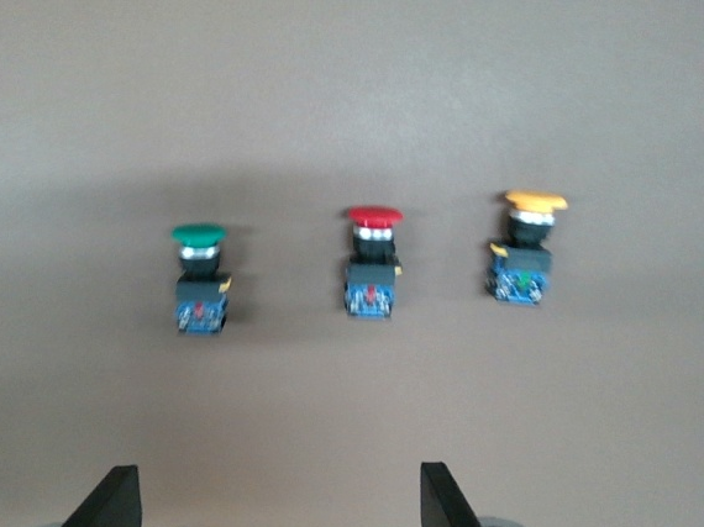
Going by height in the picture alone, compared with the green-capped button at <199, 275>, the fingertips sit lower.
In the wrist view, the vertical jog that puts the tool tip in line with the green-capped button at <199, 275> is 54 millimeters up.
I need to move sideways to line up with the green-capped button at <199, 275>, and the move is 69 millimeters to the left.
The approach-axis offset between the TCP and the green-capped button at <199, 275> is 194 millimeters.
